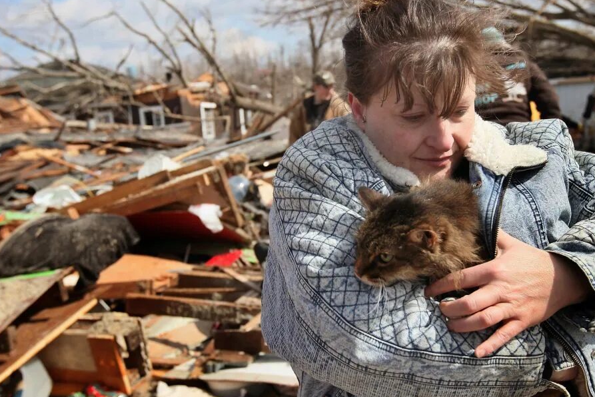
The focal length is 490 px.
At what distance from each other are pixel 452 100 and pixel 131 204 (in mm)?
5358

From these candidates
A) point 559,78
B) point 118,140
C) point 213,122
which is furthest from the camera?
point 213,122

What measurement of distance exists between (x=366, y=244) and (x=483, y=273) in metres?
0.32

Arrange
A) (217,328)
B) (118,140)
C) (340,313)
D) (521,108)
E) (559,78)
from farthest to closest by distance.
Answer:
(118,140)
(559,78)
(217,328)
(521,108)
(340,313)

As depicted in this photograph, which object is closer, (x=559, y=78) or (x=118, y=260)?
(x=118, y=260)

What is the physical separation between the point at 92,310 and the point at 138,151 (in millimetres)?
8550

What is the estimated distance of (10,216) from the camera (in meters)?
7.09

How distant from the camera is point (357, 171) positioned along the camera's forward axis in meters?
1.40

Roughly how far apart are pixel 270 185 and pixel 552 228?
264 inches

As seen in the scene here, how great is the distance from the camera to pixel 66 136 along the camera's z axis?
13535 millimetres

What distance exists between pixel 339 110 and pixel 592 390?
1.38 metres

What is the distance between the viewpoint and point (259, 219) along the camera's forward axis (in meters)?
7.06

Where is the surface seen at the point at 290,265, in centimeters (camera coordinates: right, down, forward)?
(-2, 17, 129)

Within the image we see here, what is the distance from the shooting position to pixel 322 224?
4.26ft

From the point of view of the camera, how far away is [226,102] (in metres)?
15.1

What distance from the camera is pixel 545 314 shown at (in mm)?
1196

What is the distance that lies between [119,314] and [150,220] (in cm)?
188

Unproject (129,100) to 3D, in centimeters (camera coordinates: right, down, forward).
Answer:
(-639, -374, 1923)

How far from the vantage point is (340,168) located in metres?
1.37

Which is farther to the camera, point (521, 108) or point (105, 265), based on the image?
point (105, 265)

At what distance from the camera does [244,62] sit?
1452 inches

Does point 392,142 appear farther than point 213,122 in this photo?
No

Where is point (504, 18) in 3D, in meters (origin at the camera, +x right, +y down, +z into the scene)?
(0.72, -0.63, 1.68)
